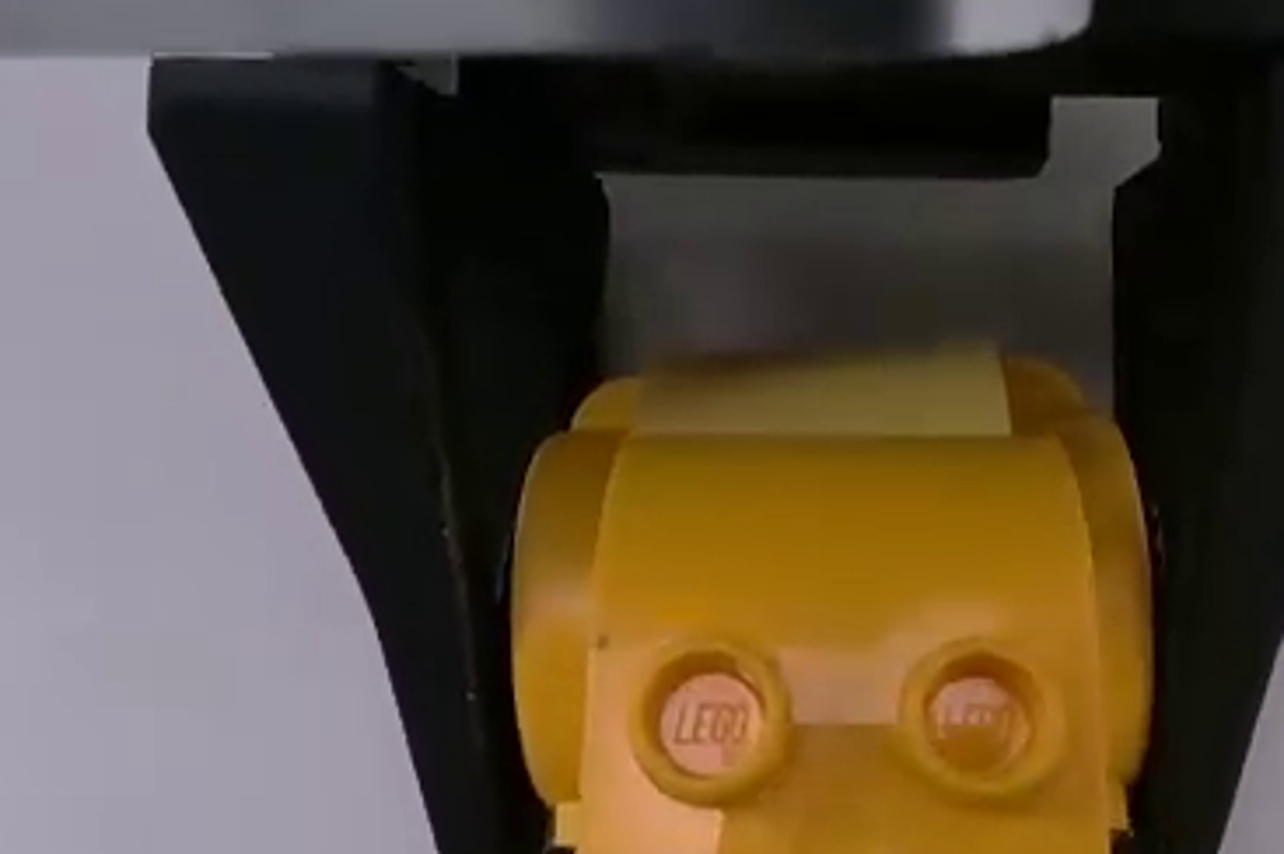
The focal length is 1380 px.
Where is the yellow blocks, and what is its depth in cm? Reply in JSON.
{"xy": [844, 789], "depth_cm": 8.5}
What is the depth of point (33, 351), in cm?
16.2
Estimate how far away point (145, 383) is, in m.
0.160
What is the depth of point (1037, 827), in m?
0.084
